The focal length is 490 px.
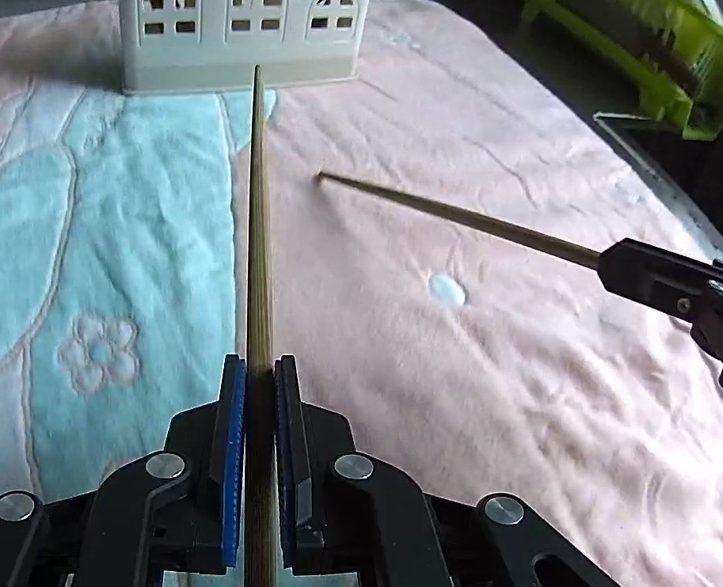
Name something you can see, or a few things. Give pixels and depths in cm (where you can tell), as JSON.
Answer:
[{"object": "green dish rack", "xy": [646, 44], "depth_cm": 53.4}, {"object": "wooden chopstick", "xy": [258, 226]}]

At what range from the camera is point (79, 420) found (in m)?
0.17

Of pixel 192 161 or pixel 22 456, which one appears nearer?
pixel 22 456

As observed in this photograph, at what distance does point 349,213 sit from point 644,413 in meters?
0.20

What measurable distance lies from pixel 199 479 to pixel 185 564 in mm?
17

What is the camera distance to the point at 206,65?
1.028 feet

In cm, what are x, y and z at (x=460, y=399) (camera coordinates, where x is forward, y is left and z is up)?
(21.5, -4.6, -4.8)

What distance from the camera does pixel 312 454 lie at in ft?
0.29

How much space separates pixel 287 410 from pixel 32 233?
7.80 inches

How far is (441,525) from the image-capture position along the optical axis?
3.04 inches

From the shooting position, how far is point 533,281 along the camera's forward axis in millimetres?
275

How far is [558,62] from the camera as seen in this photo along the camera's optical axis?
618 millimetres

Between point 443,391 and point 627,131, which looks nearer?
point 443,391

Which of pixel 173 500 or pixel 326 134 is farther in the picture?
pixel 326 134

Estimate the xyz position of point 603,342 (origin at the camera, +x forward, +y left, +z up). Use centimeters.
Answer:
(25.6, -14.1, -3.0)

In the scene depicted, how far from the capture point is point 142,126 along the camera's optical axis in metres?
0.28

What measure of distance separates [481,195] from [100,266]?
23.6 centimetres

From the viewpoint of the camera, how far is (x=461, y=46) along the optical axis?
49.9cm
